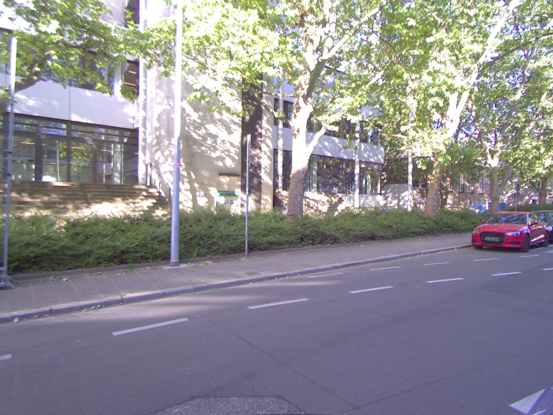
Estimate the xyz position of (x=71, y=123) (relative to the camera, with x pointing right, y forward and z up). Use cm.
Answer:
(-1069, 1843, 423)

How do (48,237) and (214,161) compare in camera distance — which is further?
(214,161)

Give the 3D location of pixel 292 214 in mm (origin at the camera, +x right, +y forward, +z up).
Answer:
(547, 11473, -236)

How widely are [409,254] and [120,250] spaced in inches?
326

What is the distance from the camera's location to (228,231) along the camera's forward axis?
9693 mm

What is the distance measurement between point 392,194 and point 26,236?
41.8 m

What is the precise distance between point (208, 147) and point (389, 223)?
9524mm

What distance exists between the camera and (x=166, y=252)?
8.31 meters

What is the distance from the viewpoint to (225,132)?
59.2ft

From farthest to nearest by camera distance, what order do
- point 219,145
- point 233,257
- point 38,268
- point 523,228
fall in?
point 219,145
point 523,228
point 233,257
point 38,268

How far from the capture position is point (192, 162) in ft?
55.8

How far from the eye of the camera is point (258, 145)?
1934 centimetres

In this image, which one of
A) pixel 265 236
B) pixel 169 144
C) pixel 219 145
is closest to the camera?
pixel 265 236

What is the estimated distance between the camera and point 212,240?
9.25 metres

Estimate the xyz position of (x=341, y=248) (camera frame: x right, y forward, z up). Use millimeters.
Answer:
(2144, 11236, -1285)

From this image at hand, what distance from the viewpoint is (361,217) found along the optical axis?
1334 cm

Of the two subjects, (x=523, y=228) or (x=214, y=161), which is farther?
(x=214, y=161)

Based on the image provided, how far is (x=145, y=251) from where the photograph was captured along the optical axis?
8034 mm

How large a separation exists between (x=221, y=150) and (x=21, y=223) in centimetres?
1073

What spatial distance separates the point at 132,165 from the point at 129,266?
626 inches

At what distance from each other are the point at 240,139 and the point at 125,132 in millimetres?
10420

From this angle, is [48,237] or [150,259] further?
[150,259]

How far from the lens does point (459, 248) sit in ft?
41.1
